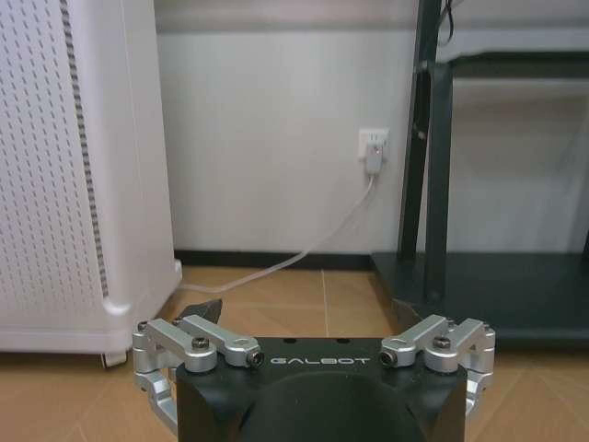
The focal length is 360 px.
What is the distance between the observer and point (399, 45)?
0.96 metres

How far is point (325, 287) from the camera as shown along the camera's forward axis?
3.376ft

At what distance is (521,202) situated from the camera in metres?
1.06

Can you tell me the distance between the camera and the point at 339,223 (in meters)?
1.11

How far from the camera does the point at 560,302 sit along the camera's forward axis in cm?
77.9

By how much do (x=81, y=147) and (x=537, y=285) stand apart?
1.00 meters

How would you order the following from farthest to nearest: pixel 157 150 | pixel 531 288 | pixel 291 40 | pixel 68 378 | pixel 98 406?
pixel 291 40
pixel 531 288
pixel 157 150
pixel 68 378
pixel 98 406

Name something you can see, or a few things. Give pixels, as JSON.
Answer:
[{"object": "white cable", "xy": [280, 266]}]

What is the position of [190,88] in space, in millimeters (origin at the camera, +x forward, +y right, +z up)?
(1021, -282, 385)

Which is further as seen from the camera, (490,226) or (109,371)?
(490,226)

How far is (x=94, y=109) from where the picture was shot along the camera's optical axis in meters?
0.54

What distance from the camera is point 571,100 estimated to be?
0.97 metres

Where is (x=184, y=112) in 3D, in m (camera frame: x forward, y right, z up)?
(1.041, -0.303, 0.323)

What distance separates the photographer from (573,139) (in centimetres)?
100.2

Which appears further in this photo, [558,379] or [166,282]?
[166,282]

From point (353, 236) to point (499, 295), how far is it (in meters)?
0.43

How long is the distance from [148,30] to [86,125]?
0.968 ft

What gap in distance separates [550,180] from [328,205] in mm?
651
